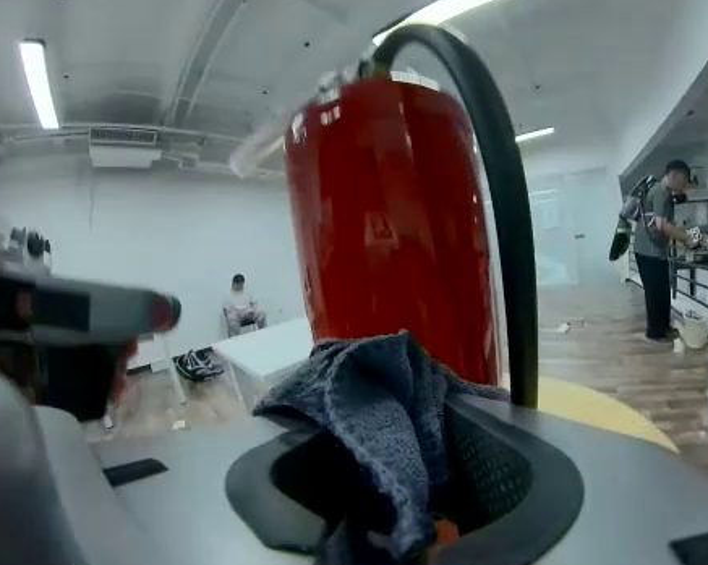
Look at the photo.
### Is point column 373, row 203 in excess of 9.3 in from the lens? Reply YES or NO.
NO

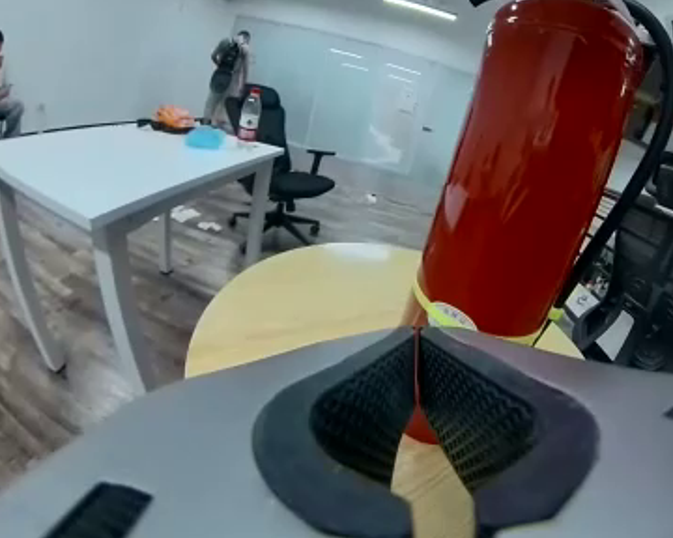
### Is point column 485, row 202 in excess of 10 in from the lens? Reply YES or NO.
NO

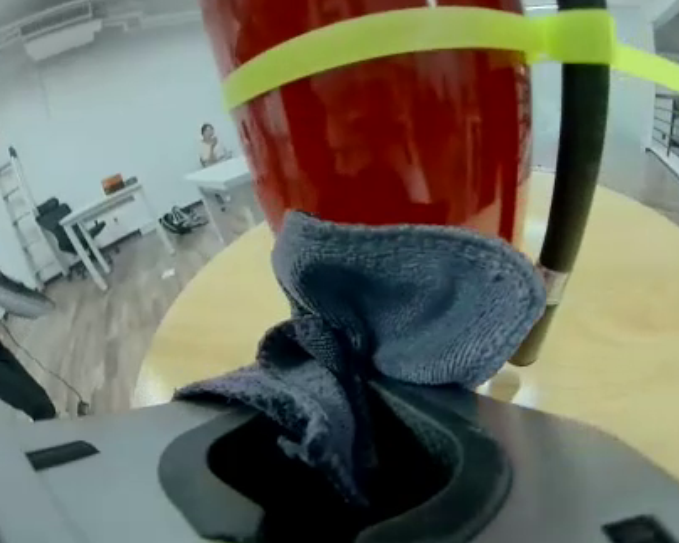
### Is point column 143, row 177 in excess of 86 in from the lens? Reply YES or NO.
YES

